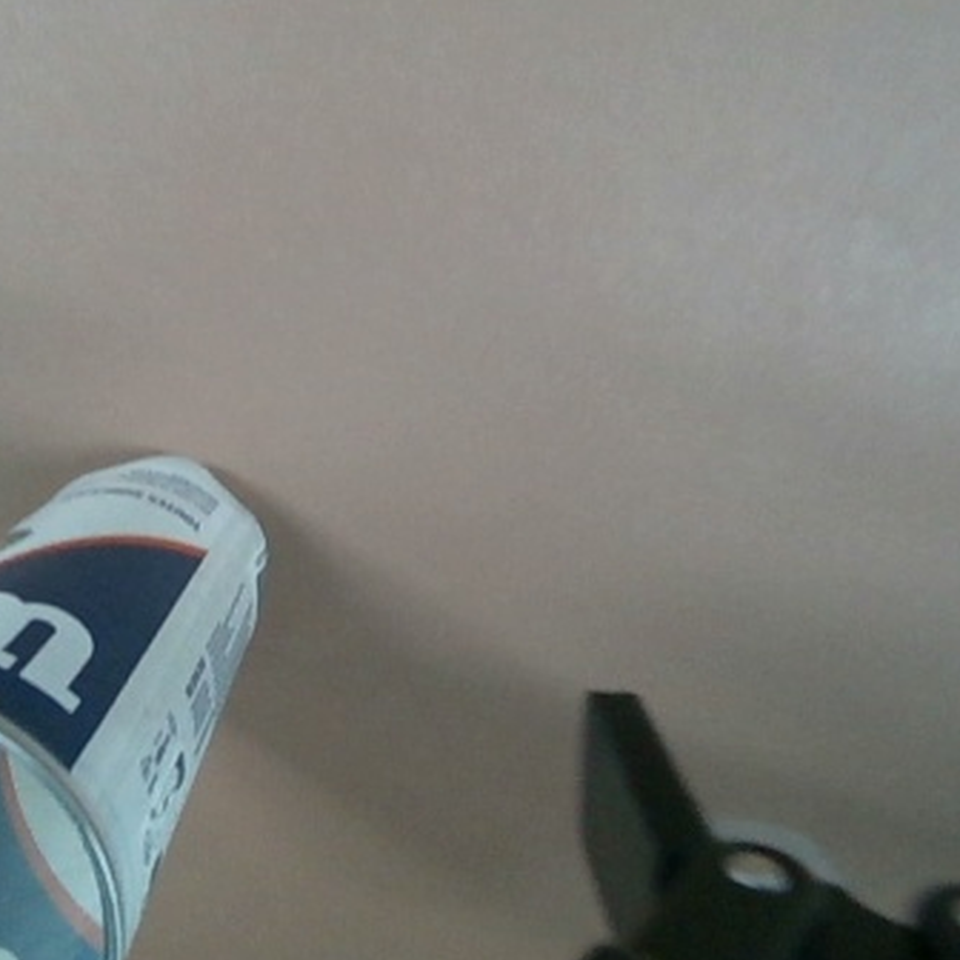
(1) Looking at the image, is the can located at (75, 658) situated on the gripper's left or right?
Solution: left
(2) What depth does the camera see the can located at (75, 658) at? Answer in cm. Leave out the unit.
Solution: 20.1
